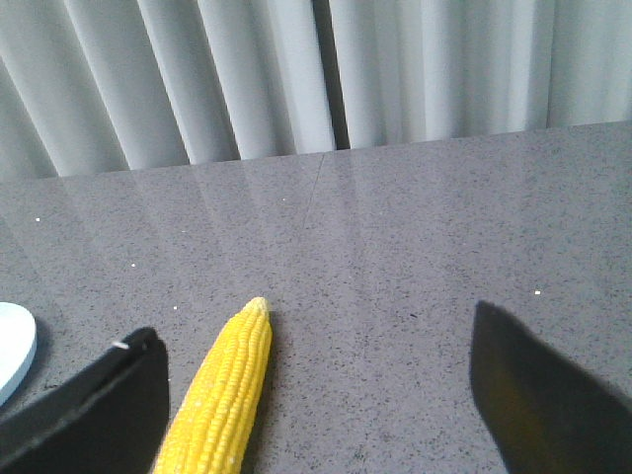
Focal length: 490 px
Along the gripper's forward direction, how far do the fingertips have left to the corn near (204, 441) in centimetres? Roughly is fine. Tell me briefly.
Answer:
The corn is 13 cm ahead.
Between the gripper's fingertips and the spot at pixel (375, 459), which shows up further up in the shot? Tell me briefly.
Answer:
In the shot, the gripper's fingertips appear further up.
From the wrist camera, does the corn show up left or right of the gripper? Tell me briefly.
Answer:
left
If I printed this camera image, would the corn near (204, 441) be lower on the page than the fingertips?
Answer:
Yes.
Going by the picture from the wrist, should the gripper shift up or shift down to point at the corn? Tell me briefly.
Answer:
Go down to aim at the corn.
